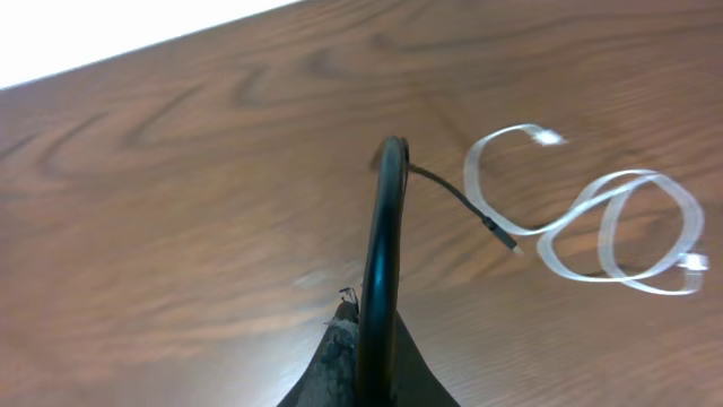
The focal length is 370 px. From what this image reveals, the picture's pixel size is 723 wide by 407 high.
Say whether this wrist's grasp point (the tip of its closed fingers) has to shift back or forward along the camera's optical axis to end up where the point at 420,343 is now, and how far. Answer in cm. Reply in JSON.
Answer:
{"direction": "forward", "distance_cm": 28.6}

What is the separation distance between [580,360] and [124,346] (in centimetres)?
48.2

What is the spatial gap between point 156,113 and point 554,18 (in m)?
0.458

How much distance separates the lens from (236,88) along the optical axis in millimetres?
413

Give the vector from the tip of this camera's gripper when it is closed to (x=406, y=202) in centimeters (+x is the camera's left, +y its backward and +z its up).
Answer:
(-5.2, -29.8, 3.3)

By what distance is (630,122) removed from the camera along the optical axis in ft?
1.271

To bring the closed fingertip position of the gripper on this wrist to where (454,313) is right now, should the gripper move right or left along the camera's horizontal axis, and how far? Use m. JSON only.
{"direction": "right", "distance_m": 0.101}

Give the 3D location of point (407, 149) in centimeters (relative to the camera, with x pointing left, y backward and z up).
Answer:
(-5.3, -39.3, 5.5)

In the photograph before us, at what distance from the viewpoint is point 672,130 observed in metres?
0.385

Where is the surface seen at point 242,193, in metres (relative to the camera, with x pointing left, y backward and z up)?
(0.127, -0.403, 0.008)

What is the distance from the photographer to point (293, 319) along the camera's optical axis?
38.9 cm

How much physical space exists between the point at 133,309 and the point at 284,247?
18.0 cm

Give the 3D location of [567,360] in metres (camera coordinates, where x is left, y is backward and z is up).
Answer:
(-0.215, -0.372, -0.162)

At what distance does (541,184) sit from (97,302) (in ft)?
1.639

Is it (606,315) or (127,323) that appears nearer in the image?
(606,315)

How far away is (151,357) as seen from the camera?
1.290ft

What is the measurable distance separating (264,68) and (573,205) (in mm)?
367

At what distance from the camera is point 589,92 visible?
0.392 m

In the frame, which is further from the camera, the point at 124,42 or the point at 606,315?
the point at 124,42

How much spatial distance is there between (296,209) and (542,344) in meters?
0.292

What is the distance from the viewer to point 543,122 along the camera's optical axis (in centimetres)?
39.2

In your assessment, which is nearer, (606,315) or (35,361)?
(606,315)

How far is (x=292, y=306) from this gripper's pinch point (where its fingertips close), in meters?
0.313

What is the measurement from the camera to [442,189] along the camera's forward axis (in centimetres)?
39.2

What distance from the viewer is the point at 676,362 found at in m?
0.366
